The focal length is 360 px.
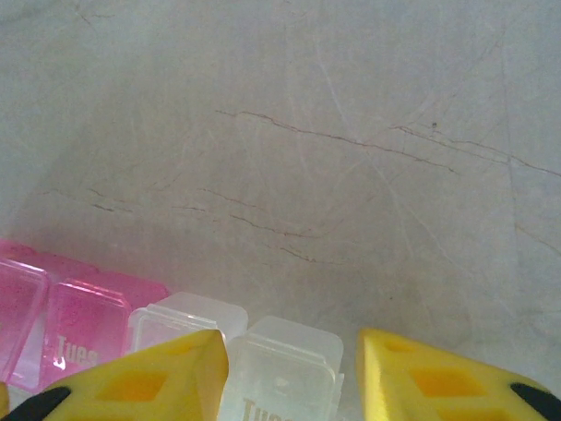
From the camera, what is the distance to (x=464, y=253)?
97 mm

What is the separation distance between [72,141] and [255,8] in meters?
0.08

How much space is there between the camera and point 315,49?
10.5 cm

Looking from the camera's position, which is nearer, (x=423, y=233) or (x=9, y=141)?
(x=423, y=233)

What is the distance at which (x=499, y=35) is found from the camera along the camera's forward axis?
0.09 m

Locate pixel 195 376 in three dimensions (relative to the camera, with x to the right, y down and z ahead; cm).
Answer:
(-1.6, 3.1, 6.8)

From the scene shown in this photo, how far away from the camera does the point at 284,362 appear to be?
0.302 feet

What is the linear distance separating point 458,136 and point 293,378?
0.08m

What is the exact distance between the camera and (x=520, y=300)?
0.307 ft

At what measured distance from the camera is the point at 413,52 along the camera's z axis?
0.322 ft

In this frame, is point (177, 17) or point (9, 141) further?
point (9, 141)

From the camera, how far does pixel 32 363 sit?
111 millimetres

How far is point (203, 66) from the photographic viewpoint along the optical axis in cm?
11.5

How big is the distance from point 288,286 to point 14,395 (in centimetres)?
12.3

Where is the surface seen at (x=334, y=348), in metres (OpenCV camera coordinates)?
(0.015, 0.039, 0.103)

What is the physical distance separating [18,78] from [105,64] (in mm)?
40

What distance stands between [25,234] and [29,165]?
0.03 m

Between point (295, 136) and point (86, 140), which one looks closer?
point (295, 136)

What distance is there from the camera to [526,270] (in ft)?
0.30

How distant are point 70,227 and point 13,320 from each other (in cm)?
3.5

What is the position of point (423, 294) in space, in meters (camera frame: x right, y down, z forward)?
(0.040, 0.023, 0.100)
